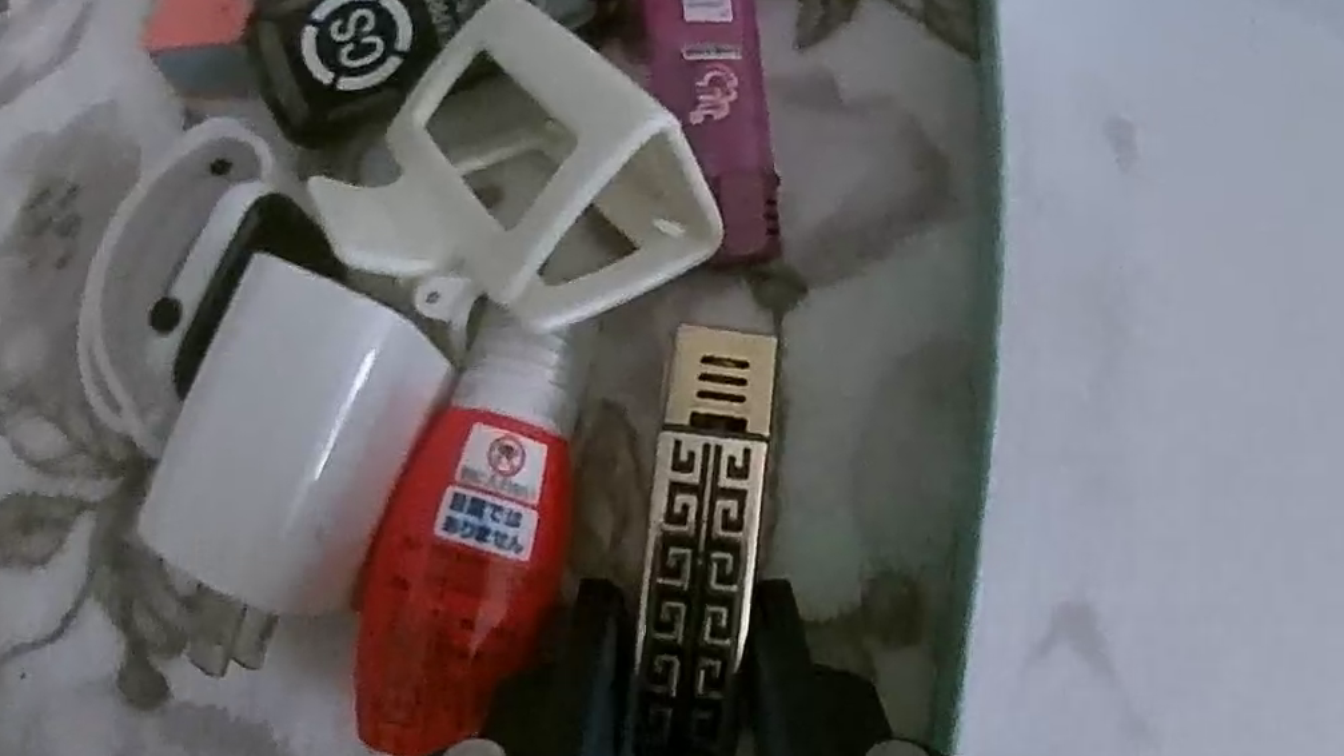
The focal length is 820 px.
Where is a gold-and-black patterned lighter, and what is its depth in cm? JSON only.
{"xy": [720, 393], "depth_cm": 11.7}
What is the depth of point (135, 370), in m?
0.121
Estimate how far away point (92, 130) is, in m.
0.152
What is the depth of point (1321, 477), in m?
0.127
